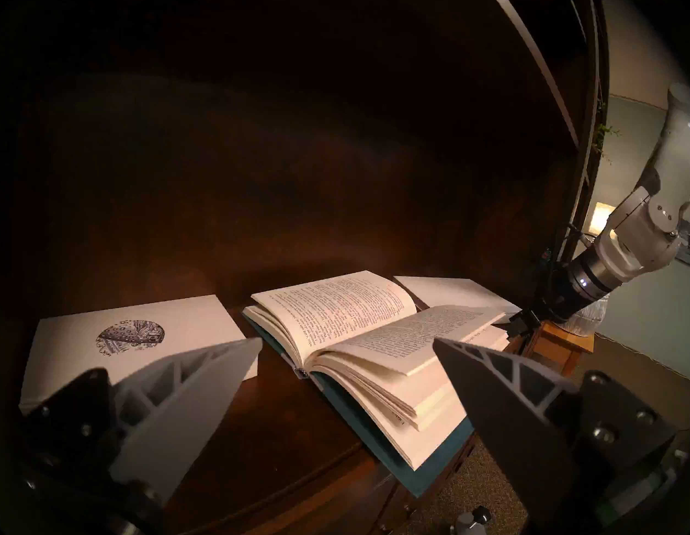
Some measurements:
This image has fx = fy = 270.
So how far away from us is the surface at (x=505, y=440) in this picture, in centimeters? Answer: 6.6 cm
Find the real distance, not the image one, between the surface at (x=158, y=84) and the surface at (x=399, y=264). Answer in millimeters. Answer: 580 mm
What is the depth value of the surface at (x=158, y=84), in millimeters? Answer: 251 mm
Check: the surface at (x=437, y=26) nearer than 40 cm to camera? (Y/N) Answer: Y
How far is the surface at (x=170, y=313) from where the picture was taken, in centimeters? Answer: 31.7 cm
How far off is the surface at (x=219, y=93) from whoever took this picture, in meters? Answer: 0.297 m
